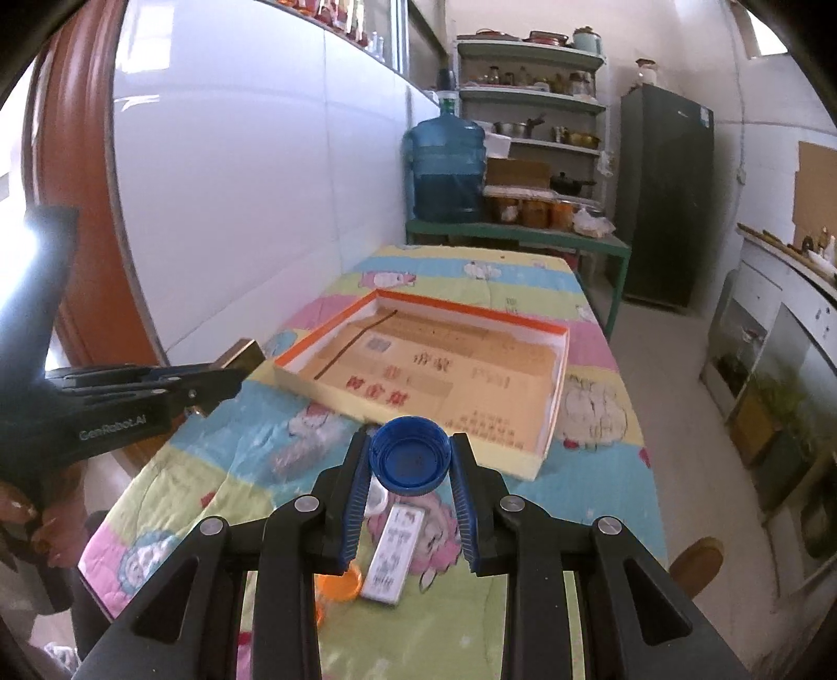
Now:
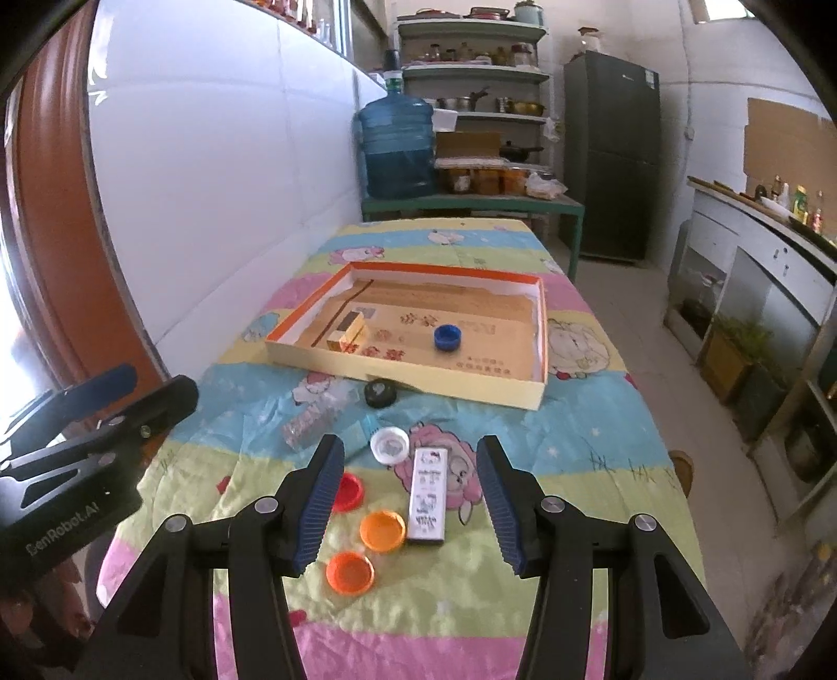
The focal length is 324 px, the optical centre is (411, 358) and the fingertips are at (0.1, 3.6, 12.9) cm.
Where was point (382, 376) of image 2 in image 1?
[378, 421]
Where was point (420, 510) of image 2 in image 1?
[381, 570]
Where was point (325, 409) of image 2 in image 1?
[314, 446]
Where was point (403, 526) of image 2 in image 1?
[359, 581]
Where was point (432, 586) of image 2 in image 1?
[375, 642]
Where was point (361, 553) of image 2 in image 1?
[316, 596]
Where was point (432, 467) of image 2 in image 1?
[404, 528]
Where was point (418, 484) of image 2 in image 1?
[385, 542]
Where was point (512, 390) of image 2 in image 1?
[511, 457]
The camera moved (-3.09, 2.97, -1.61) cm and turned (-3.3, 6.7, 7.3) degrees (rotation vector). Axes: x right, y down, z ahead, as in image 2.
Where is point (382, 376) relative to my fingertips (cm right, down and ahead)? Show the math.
In image 1: (378, 421)
Lens distortion: small
Corrected for the turn = (378, 421) rotated by (3.3, -6.7, -7.3) degrees = (347, 409)
Parallax in x = 347 − 382 = -35 px
Pixels from centre = 347 − 411 = -64 px
Depth = (focal length × move right − pixels from centre × move ahead) / parallax = (324 × (-3.09) − (-64) × (-1.61)) / (-35) = (-1001.16 − 103.04) / (-35) = -1104.2 / (-35) = 31.5 cm
Right of the camera = (x − centre x) × depth / focal length = (382 − 411) × 31.5 / 324 = -2.8 cm
Down from the camera = (y − centre y) × depth / focal length = (376 − 358) × 31.5 / 324 = 1.8 cm
Offset = (right, down, depth) − fingertips = (-2.8, 1.8, 31.5) − (0.1, 3.6, 12.9) = (-2.9, -1.8, 18.6) cm
Between the fingers? no
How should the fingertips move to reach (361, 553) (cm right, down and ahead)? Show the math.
In image 1: (316, 596)
Lens distortion: too large to triangulate
Estimated depth ≈ 18.8 cm
Right of the camera ≈ -3.4 cm
Down from the camera ≈ 13.2 cm
Offset = (right, down, depth) − fingertips = (-3.4, 13.2, 18.8) − (0.1, 3.6, 12.9) = (-3.5, 9.6, 5.9) cm
Between the fingers? no
